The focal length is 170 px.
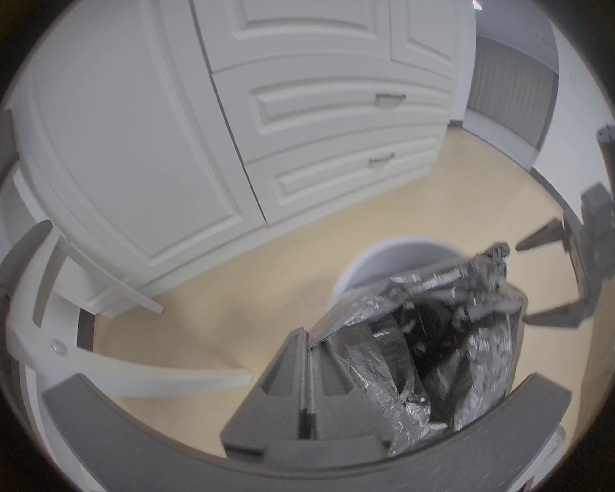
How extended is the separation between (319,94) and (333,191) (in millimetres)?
266

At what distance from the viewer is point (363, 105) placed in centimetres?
30.7

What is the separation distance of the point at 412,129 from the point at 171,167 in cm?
66.3

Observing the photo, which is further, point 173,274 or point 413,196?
point 413,196

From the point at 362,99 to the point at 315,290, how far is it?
0.483m

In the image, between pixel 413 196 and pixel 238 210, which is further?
pixel 413 196

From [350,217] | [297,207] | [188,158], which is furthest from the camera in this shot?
[350,217]

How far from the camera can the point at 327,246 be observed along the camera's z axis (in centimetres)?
49.2

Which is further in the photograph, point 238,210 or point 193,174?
point 238,210

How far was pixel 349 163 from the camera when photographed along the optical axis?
16.80 inches

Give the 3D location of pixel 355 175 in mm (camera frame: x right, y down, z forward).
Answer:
(147, -216, 468)

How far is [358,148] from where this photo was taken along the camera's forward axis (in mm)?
398

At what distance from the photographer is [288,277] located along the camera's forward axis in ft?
1.472

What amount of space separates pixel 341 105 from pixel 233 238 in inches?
17.07

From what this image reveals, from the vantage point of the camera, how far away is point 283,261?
1.576 feet

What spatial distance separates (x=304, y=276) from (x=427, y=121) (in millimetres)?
669

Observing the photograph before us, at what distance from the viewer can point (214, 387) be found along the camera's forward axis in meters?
0.190

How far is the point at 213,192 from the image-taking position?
0.321m

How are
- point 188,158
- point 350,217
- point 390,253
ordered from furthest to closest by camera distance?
point 350,217, point 188,158, point 390,253

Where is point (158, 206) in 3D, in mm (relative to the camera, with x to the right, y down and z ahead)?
(-315, -86, 273)

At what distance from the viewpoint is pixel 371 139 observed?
0.392 m

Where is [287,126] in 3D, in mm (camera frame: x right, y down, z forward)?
(-39, -242, 289)

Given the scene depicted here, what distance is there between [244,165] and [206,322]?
41.5 cm
